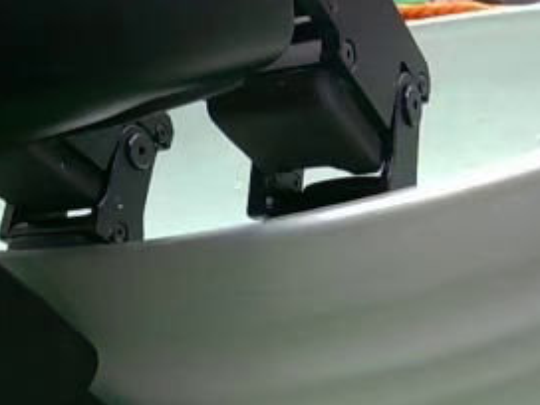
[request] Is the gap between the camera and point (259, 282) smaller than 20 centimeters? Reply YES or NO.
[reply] YES
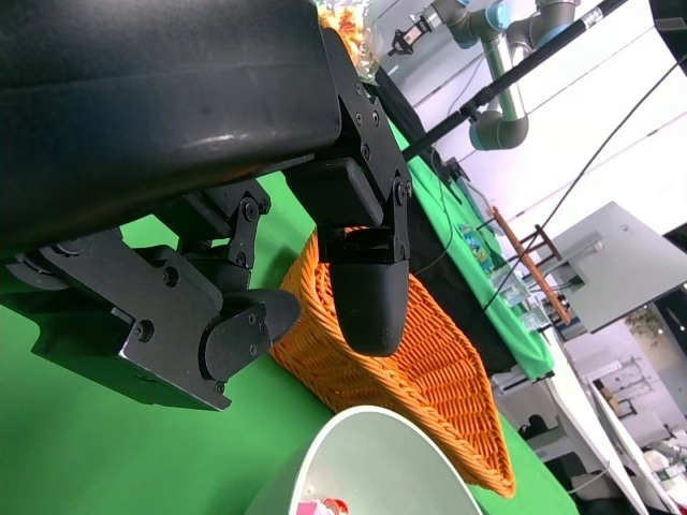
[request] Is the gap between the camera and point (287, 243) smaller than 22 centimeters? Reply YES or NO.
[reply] NO
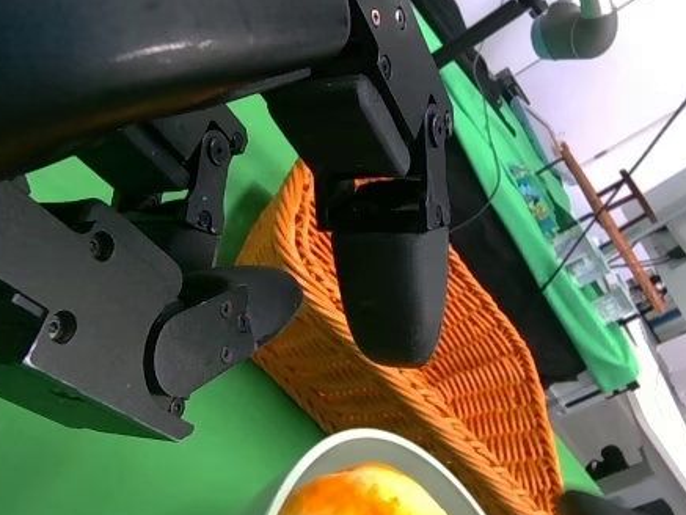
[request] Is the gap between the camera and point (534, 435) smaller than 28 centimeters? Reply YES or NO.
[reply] NO
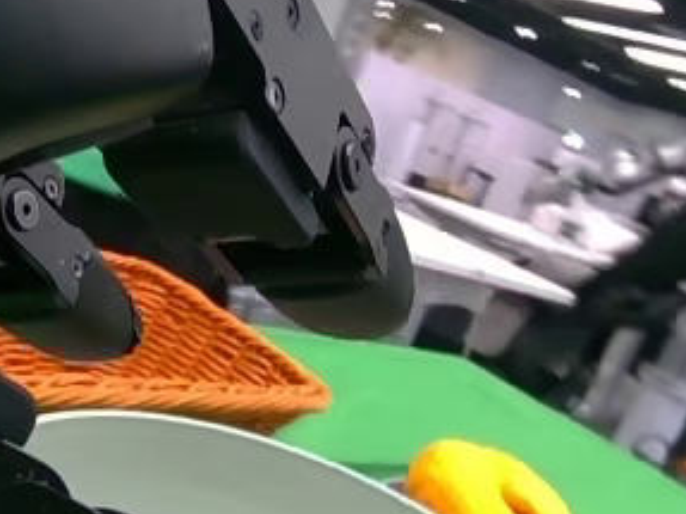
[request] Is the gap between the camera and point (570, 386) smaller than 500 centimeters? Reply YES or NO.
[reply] YES
